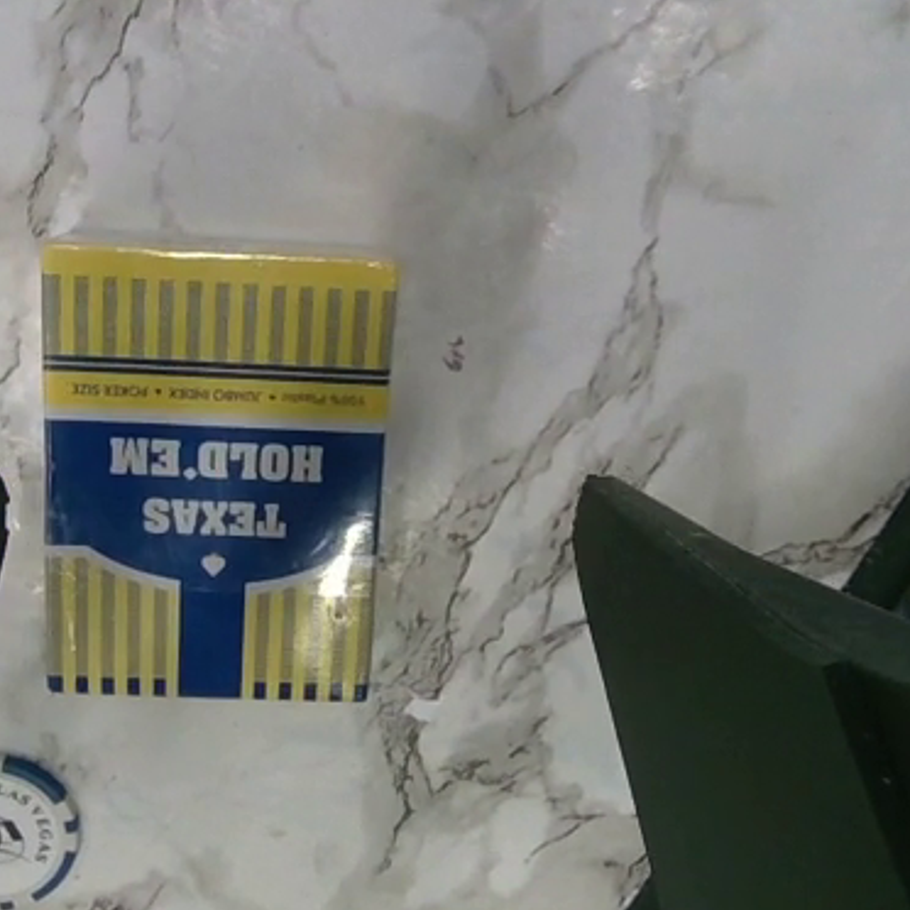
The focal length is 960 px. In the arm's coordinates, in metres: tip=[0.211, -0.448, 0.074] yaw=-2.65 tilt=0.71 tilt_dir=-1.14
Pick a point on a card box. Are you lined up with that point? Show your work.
Card box: pixel (218, 475)
Spot straight below the gripper: (288, 448)
Gap right in the picture ≈ -0.013 m
Gap up in the picture ≈ -0.005 m
Picture right, in the arm's axes = (cos(yaw), sin(yaw)) = (cos(-2.65), sin(-2.65)) = (-0.882, -0.472)
Picture up, in the arm's axes = (-sin(yaw), cos(yaw)) = (0.472, -0.882)
Move = gap right × picture right + gap up × picture up = -0.013 × (-0.882, -0.472) + (-0.005) × (0.472, -0.882) = (0.009, 0.011) m
Goal = tip + move = (0.211, -0.448) + (0.009, 0.011) = (0.220, -0.437) m
Distance to move = √(0.009² + 0.011²) = 0.014 m
Lined up (within 0.02 m)? 0.014 < 0.02, so yes
